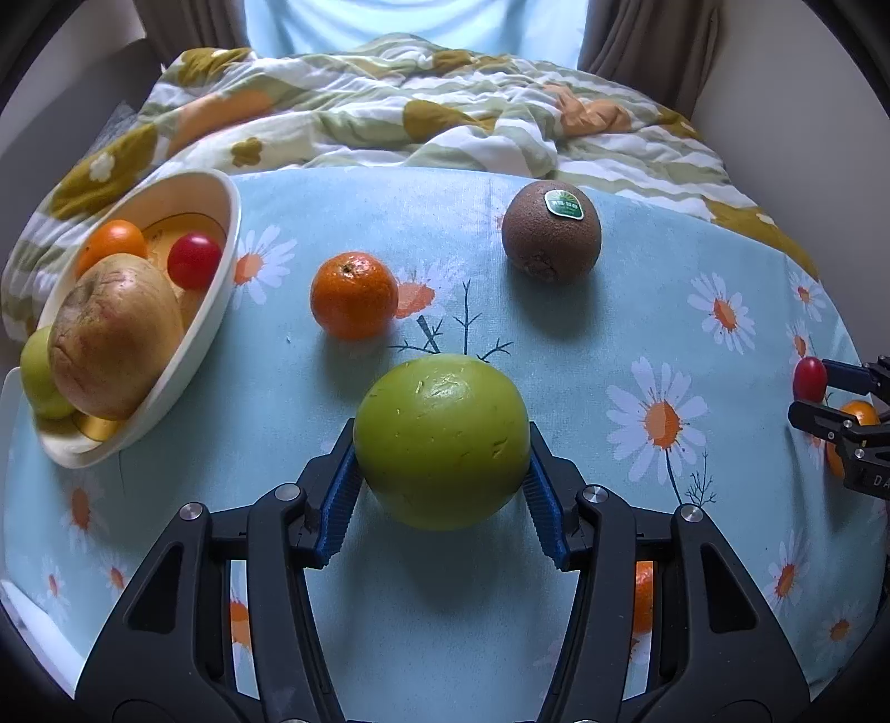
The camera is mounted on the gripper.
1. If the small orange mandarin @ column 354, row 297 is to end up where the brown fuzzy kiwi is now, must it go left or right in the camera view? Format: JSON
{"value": "right"}
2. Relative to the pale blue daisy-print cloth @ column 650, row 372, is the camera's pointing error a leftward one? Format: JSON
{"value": "yes"}
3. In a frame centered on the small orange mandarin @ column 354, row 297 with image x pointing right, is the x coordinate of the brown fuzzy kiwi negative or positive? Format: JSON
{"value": "positive"}
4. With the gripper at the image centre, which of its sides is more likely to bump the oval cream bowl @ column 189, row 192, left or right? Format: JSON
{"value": "left"}
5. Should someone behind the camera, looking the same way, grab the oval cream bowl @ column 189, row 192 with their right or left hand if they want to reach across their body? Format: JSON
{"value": "right"}
